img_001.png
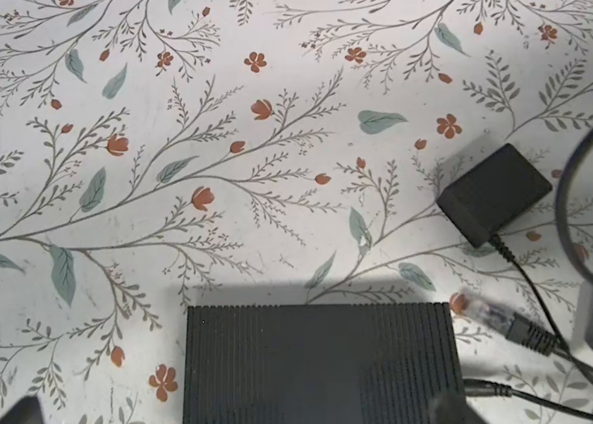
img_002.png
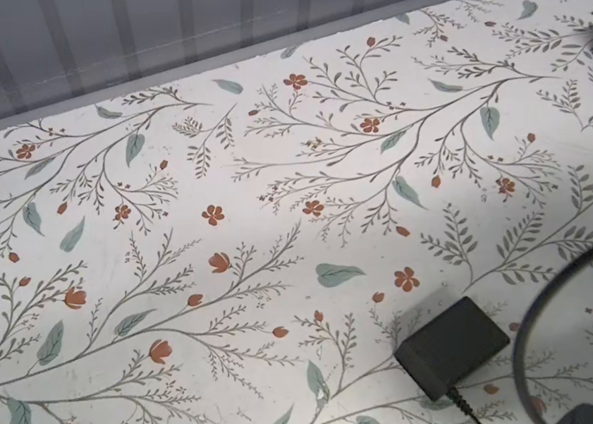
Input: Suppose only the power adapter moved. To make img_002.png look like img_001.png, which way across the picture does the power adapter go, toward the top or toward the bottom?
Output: toward the top
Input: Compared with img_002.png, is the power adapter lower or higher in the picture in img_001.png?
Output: higher
